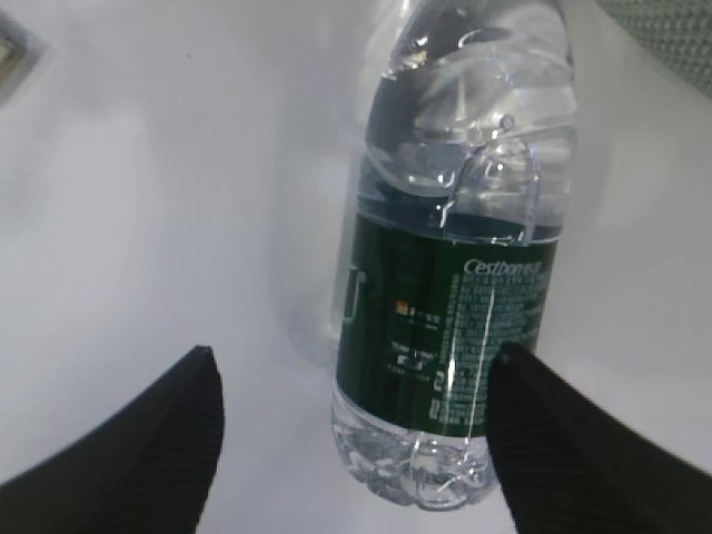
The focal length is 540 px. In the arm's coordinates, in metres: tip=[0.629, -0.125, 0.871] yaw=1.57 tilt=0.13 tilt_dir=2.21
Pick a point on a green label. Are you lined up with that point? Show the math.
Green label: pixel (434, 305)
Going straight down, the gripper lands at: (337, 289)
Error right in the picture ≈ 0.022 m
Error up in the picture ≈ 0.005 m (measured in the arm's xy plane; from this camera angle, the point appears below the landing spot)
Picture right, in the arm's axes = (cos(yaw), sin(yaw)) = (cos(1.57), sin(1.57)) = (0.001, 1.000)
Picture up, in the arm's axes = (-sin(yaw), cos(yaw)) = (-1.000, 0.001)
Move = error right * picture right + error up * picture up = 0.022 * (0.001, 1.000) + 0.005 * (-1.000, 0.001) = (-0.005, 0.022) m
Target = tip + move = (0.629, -0.125) + (-0.005, 0.022) = (0.624, -0.103) m
Distance to move = sqrt((-0.005)^2 + 0.022^2) = 0.023 m
Lined up (within 0.02 m)? 0.023 >= 0.02, so no
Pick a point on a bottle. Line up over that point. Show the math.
Bottle: pixel (463, 160)
Going straight down, the gripper lands at: (337, 289)
Error right in the picture ≈ 0.030 m
Error up in the picture ≈ 0.039 m
Picture right, in the arm's axes = (cos(yaw), sin(yaw)) = (cos(1.57), sin(1.57)) = (0.001, 1.000)
Picture up, in the arm's axes = (-sin(yaw), cos(yaw)) = (-1.000, 0.001)
Move = error right * picture right + error up * picture up = 0.030 * (0.001, 1.000) + 0.039 * (-1.000, 0.001) = (-0.039, 0.030) m
Target = tip + move = (0.629, -0.125) + (-0.039, 0.030) = (0.590, -0.095) m
Distance to move = sqrt((-0.039)^2 + 0.030^2) = 0.049 m
Lined up to begin with (within 0.02 m)? 0.049 >= 0.02, so no
